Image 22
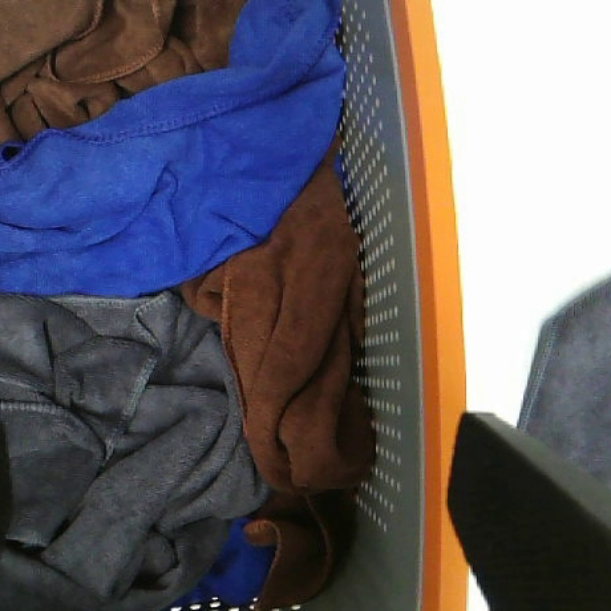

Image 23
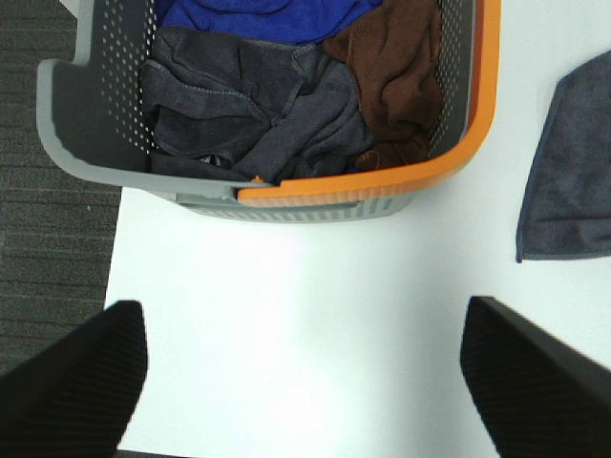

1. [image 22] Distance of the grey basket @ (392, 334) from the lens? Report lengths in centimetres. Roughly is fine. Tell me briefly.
Approximately 28cm.
